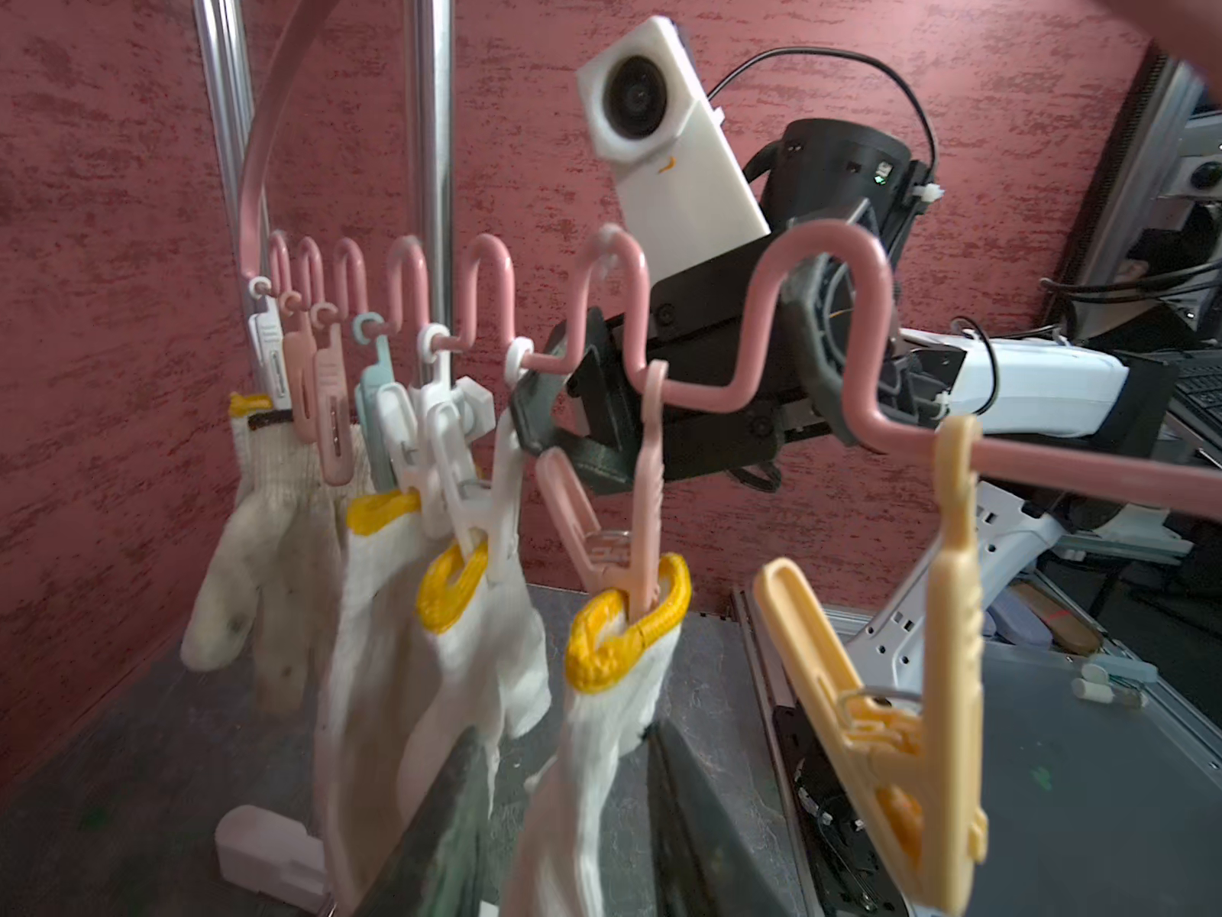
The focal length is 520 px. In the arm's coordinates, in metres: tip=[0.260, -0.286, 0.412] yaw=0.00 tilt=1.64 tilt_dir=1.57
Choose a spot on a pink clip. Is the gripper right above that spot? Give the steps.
Pink clip: at (640, 510)
Going straight down, the gripper lands: below the image
Offset right in the image ≈ 0.015 m
Offset up in the image ≈ 0.037 m
Image right, in the arm's axes = (cos(yaw), sin(yaw)) = (cos(0.00), sin(0.00)) = (1.000, 0.000)
Image up, in the arm's axes = (-sin(yaw), cos(yaw)) = (0.000, 1.000)
Move = offset right × image right + offset up × image up = 0.015 × (1.000, 0.000) + 0.037 × (0.000, 1.000) = (0.015, 0.037) m
Target = tip + move = (0.260, -0.286) + (0.015, 0.037) = (0.275, -0.249) m
Distance to move = √(0.015² + 0.037²) = 0.040 m
Lined up (within 0.02 m)? 0.040 ≥ 0.02, so no
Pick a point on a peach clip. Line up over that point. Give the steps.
Peach clip: at (896, 716)
Going straight down, the gripper lands: below the image
Offset right in the image ≈ 0.053 m
Offset up in the image ≈ -0.006 m, after correcting for the viewing angle (in raw pixels, the point is above the landing spot)
Image right, in the arm's axes = (cos(yaw), sin(yaw)) = (cos(0.00), sin(0.00)) = (1.000, 0.000)
Image up, in the arm's axes = (-sin(yaw), cos(yaw)) = (0.000, 1.000)
Move = offset right × image right + offset up × image up = 0.053 × (1.000, 0.000) + (-0.006) × (0.000, 1.000) = (0.053, -0.006) m
Target = tip + move = (0.260, -0.286) + (0.053, -0.006) = (0.313, -0.292) m
Distance to move = √(0.053² + (-0.006)²) = 0.053 m
Lined up already (within 0.02 m)? 0.053 ≥ 0.02, so no
